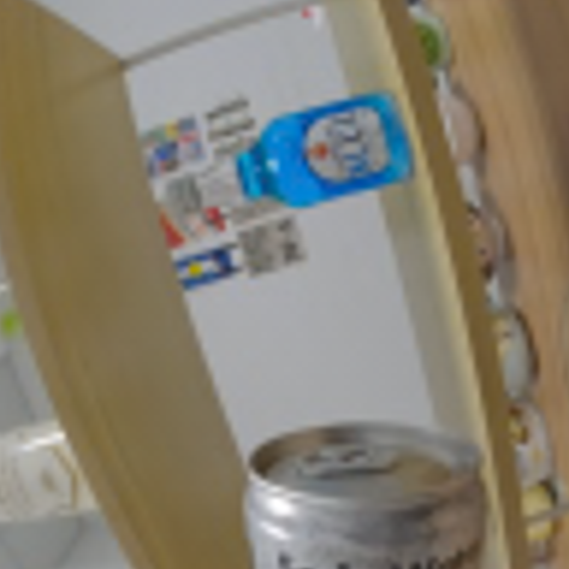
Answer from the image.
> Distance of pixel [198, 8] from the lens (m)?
1.94 metres
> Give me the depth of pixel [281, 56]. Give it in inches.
76 inches
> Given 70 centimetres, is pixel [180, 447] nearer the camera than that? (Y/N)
Y
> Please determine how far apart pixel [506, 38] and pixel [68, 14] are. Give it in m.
2.26 metres
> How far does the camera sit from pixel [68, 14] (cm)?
199 centimetres
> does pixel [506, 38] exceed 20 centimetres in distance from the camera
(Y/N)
Y
